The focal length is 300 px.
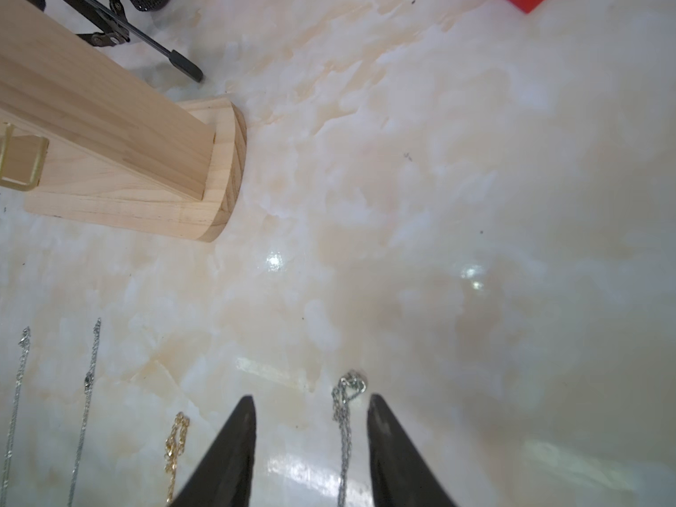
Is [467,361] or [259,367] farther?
[259,367]

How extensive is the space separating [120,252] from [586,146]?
28.3 centimetres

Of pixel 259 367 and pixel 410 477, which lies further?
pixel 259 367

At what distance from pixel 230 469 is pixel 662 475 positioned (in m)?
0.14

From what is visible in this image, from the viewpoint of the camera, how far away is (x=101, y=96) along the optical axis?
0.11 metres

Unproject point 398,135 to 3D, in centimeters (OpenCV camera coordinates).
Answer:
(3.0, -5.6, 15.4)

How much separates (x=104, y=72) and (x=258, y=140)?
0.08 meters

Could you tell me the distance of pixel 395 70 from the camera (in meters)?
0.16

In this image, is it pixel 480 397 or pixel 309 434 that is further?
pixel 309 434

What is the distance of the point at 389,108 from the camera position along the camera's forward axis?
157mm

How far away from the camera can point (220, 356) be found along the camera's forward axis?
17.2 centimetres

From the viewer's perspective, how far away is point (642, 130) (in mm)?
123

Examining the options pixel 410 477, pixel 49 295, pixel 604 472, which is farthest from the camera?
pixel 49 295

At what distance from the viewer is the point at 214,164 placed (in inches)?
6.96

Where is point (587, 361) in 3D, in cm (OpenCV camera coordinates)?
(9.1, 3.7, 12.0)

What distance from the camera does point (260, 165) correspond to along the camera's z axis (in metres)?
0.18

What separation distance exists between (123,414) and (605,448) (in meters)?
0.26

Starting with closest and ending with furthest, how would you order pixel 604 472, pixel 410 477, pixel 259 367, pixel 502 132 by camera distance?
1. pixel 410 477
2. pixel 604 472
3. pixel 502 132
4. pixel 259 367

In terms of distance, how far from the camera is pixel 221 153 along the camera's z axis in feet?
0.58

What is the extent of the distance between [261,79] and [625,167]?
18.8 centimetres

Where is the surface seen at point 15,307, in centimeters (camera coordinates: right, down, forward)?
(-30.8, 4.8, 25.6)

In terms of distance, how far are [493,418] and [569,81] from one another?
0.437 ft

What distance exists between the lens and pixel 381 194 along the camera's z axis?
153 mm
